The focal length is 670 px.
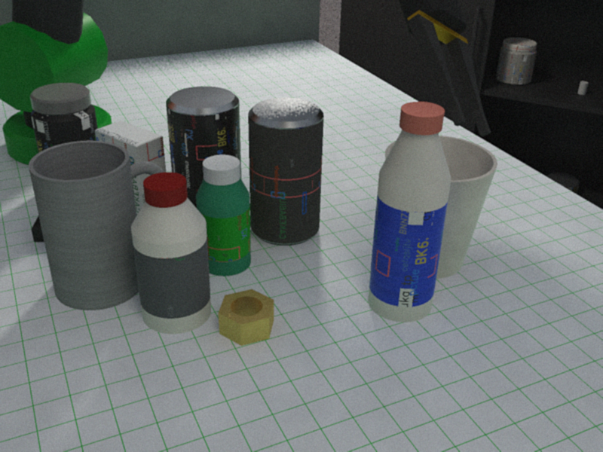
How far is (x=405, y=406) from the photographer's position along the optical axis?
45.0 cm

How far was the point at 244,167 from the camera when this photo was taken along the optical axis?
0.759 metres

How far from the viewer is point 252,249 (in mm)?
612

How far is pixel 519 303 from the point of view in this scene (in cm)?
55.0

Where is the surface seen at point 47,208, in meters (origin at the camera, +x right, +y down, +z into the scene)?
(-0.185, -0.013, 0.489)

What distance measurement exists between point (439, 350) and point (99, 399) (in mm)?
244

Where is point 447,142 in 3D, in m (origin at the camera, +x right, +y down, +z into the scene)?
(0.129, -0.074, 0.591)

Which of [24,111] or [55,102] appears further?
[24,111]

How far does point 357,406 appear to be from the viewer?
0.449m

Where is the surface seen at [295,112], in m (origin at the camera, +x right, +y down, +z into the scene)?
(-0.005, -0.097, 0.575)

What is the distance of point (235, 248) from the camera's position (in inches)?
22.20

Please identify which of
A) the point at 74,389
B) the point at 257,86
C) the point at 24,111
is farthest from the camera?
the point at 257,86

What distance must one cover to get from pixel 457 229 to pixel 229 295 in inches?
7.58

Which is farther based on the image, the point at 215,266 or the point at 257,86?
the point at 257,86

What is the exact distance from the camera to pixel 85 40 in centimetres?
73.6

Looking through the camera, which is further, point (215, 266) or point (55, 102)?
point (55, 102)

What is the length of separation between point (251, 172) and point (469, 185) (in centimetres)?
19.3

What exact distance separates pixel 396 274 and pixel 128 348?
20.6 centimetres

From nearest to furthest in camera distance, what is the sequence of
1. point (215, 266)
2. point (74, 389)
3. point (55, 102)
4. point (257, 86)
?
1. point (74, 389)
2. point (215, 266)
3. point (55, 102)
4. point (257, 86)

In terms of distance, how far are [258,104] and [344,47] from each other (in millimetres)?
1224

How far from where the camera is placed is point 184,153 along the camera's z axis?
0.600 meters

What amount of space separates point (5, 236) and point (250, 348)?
11.08 inches

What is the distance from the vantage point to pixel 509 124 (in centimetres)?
190.9
